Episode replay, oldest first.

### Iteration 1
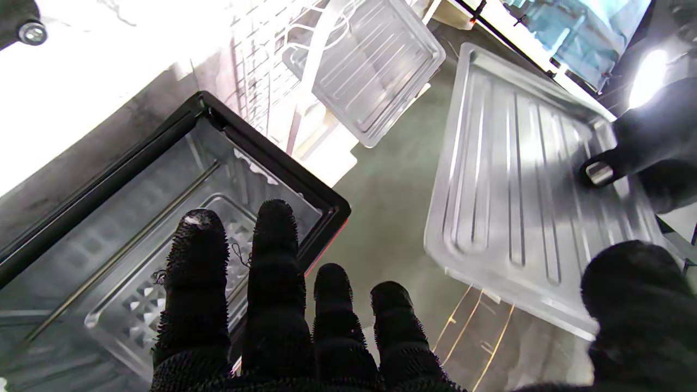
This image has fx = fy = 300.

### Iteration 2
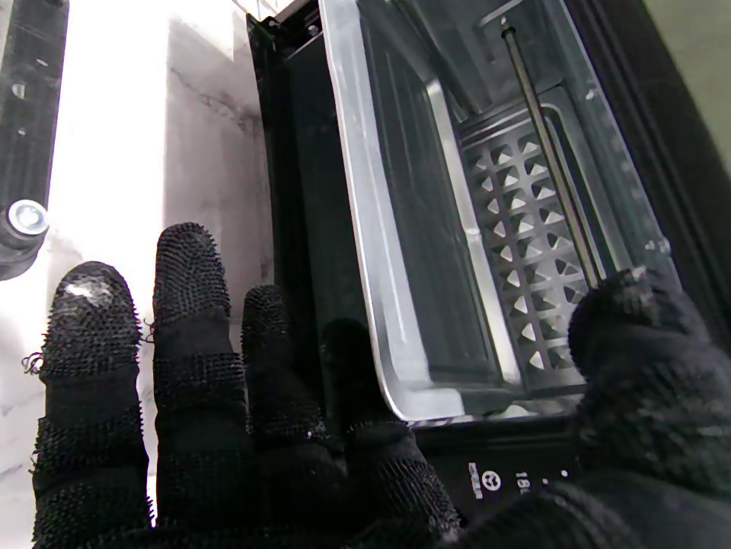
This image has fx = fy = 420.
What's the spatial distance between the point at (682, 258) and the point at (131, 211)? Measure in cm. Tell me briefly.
Estimated: 20.1 centimetres.
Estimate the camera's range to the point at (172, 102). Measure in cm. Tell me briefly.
Somewhere near 21.4 centimetres.
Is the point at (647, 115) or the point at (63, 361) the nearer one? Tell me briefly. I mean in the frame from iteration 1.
Going with the point at (647, 115).
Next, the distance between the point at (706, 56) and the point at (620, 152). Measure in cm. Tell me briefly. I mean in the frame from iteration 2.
About 55.0 centimetres apart.
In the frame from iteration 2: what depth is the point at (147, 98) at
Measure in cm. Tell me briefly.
Close to 20.0 centimetres.
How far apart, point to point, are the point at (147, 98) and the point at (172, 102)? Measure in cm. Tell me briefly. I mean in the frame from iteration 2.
Approximately 1.6 centimetres.
